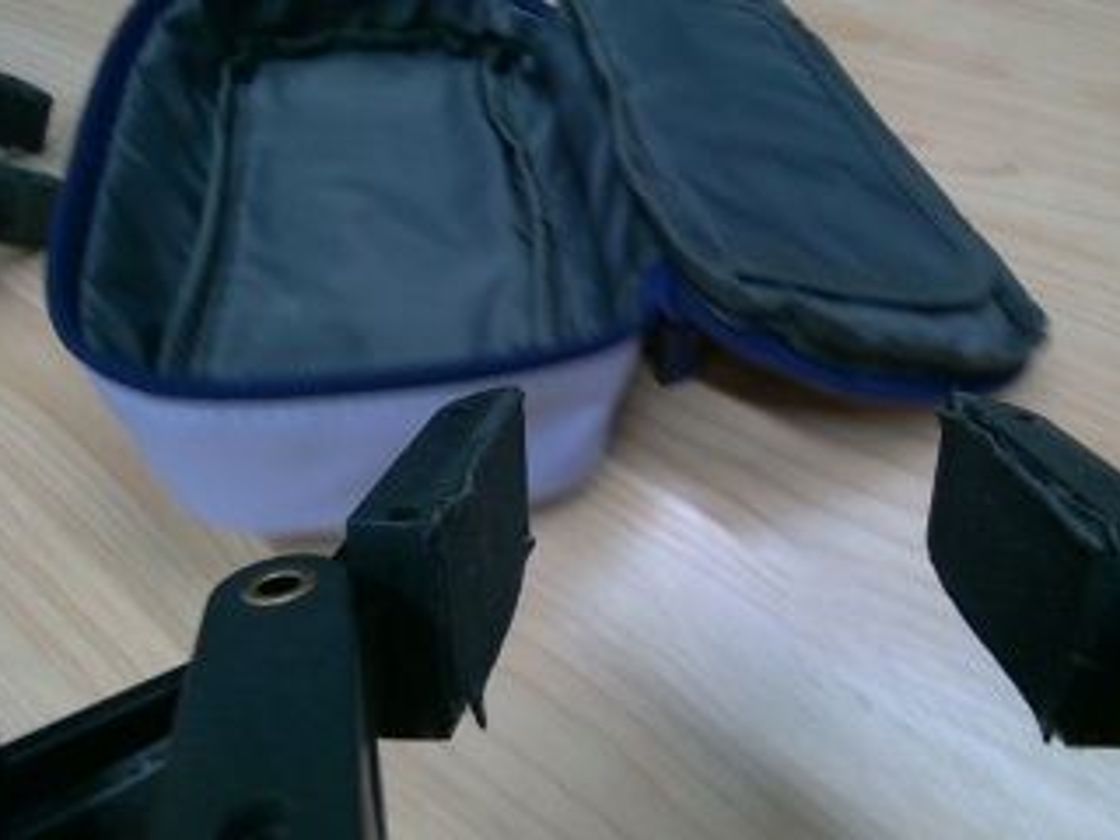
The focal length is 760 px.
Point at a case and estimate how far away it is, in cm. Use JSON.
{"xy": [362, 264], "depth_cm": 21.0}
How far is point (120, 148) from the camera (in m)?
0.194
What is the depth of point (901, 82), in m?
0.280
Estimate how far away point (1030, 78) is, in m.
0.280
